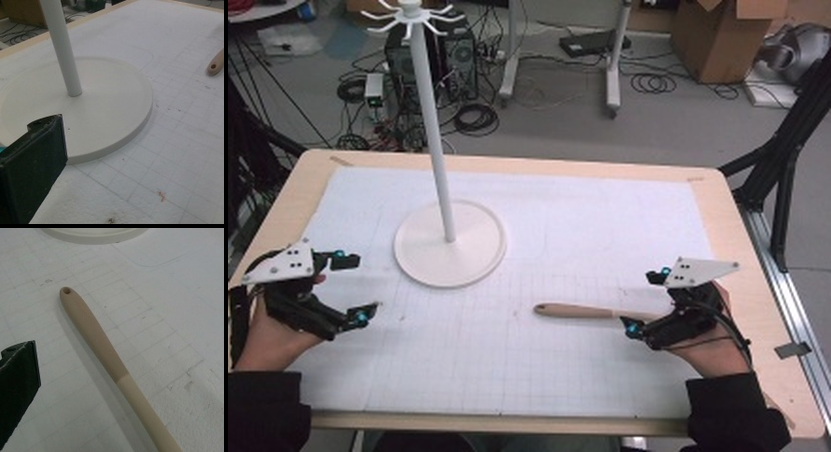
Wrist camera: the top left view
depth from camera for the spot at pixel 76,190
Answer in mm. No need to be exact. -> 195
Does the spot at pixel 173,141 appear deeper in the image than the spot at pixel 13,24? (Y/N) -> N.
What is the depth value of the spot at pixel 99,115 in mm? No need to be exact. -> 253
